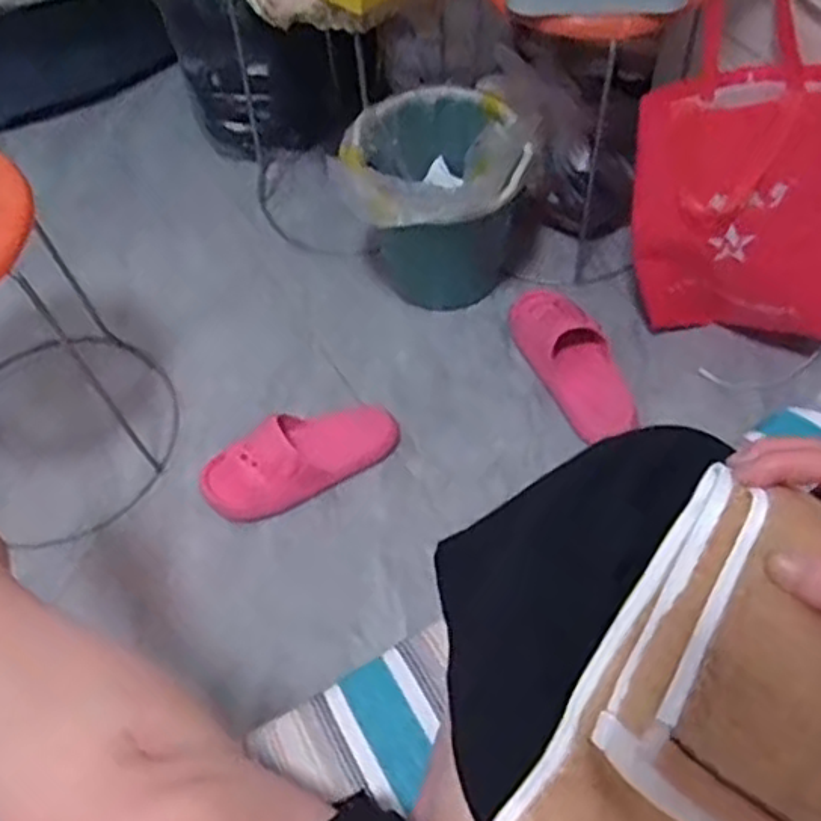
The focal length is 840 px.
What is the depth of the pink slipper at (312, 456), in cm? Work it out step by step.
Edges: (209, 505), (387, 411)
Real size across the line of sight ~ 27.2 cm
Size in the image = sqrt((387 - 209)**2 + (505 - 411)**2) = 201 px
Distance from the camera = focal length * real size / size in the image = 840 * 27.2 / 201 = 113.7 cm
